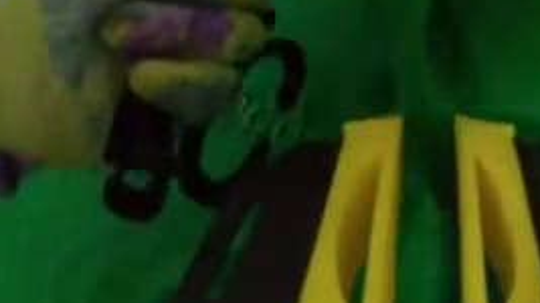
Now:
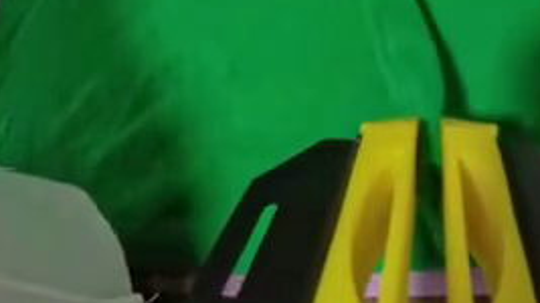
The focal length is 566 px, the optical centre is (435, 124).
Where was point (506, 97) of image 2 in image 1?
out of view
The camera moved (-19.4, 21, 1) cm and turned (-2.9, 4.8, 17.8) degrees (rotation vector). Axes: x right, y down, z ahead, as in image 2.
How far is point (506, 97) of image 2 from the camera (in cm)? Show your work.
Match in image 1: out of view, so can't triangulate
Estimated depth ~ 38.5 cm
